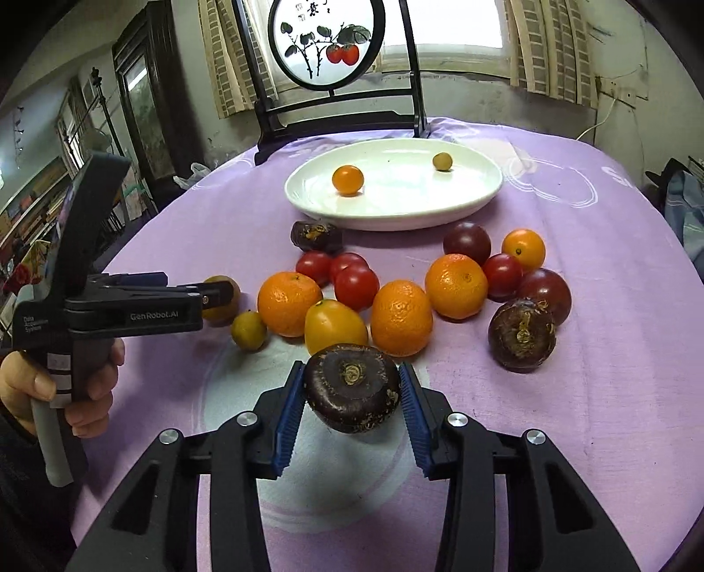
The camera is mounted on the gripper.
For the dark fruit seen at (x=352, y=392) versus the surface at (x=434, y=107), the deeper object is the surface at (x=434, y=107).
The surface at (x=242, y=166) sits 510 millimetres from the camera.
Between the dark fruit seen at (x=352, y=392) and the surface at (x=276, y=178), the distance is 401 millimetres.
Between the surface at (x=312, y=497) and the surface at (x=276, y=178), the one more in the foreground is the surface at (x=312, y=497).
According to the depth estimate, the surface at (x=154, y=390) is 172 millimetres from the camera.
